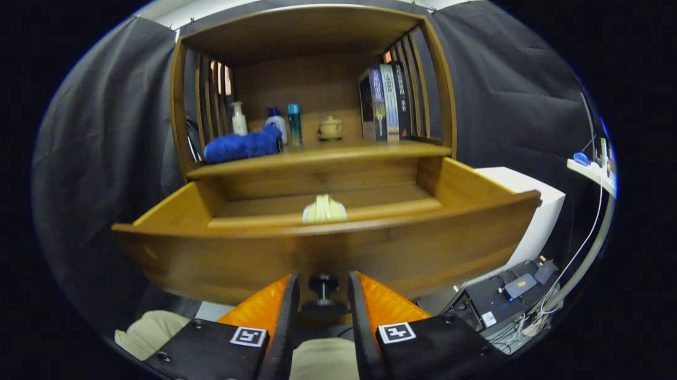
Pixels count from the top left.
Is the point at (248, 181) or the point at (244, 252) the nearer one? -> The point at (244, 252)
Is the point at (393, 130) or the point at (418, 66) the nearer one? -> The point at (418, 66)
Is the point at (463, 124) or the point at (230, 122) the nearer one? -> The point at (230, 122)
How much is the distance from the point at (248, 181) to the point at (393, 130)? A rough figure will do. -> ~38 cm
The point at (300, 187) is how far from the camera? A rough figure will do. -> ~45 cm
